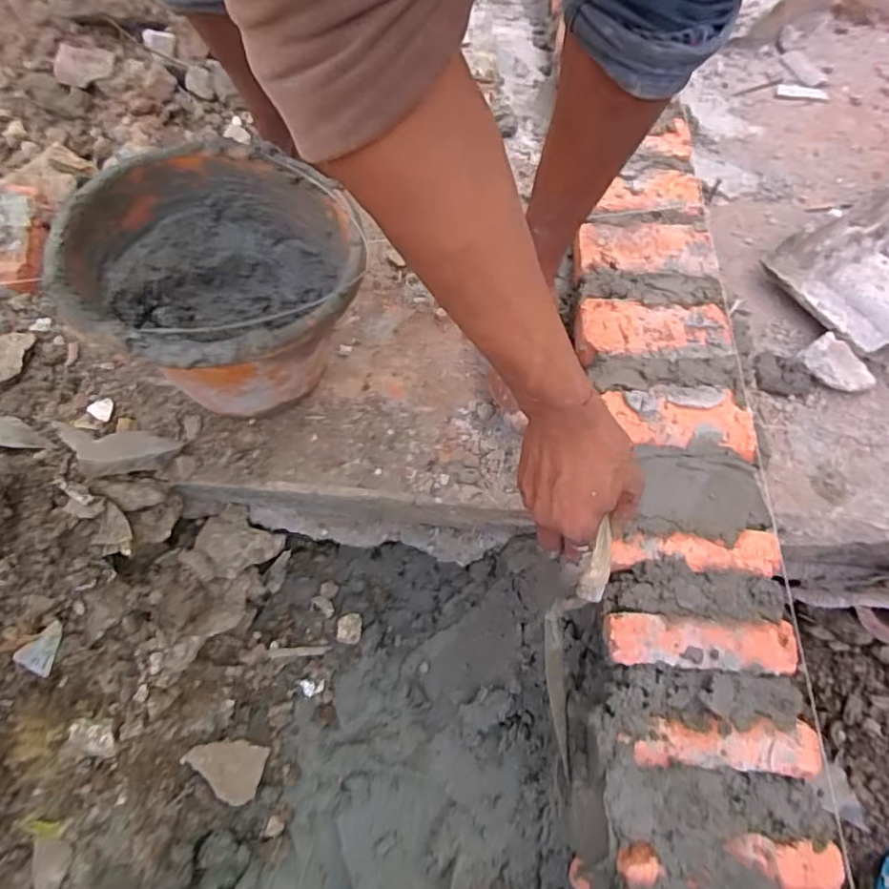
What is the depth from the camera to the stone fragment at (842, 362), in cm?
63.4
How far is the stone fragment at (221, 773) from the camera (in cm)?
57.5
